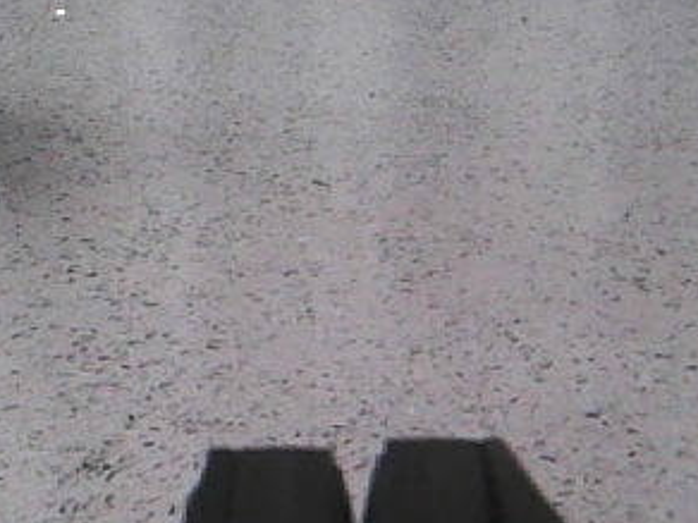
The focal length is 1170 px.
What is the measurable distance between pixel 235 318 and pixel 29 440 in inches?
2.40

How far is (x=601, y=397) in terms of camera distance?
26.2 cm

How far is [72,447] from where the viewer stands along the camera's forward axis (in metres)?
0.247

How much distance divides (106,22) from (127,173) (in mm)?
144

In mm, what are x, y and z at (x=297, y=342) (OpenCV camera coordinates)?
(-12, 19, 280)

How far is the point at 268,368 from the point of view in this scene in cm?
27.1

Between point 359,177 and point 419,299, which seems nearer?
point 419,299

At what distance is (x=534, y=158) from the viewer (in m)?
0.368

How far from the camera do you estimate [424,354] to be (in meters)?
0.276

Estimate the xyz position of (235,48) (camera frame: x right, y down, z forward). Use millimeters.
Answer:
(-44, -83, 454)

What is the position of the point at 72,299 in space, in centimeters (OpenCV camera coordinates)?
(-7.0, 1.0, 29.7)

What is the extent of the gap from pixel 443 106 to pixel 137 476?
20.5cm

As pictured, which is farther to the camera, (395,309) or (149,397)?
(395,309)

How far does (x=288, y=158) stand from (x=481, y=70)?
0.332 ft

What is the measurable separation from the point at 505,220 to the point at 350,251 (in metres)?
0.047

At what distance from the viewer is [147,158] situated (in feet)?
1.210

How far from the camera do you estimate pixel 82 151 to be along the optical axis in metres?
0.372

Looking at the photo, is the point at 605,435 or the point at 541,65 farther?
the point at 541,65

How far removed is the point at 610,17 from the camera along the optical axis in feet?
1.583

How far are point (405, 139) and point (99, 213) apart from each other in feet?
0.340

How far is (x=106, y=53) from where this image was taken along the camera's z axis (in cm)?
44.9

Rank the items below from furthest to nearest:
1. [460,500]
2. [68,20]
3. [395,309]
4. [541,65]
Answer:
[68,20] → [541,65] → [395,309] → [460,500]

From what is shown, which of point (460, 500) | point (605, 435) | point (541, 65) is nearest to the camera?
point (460, 500)
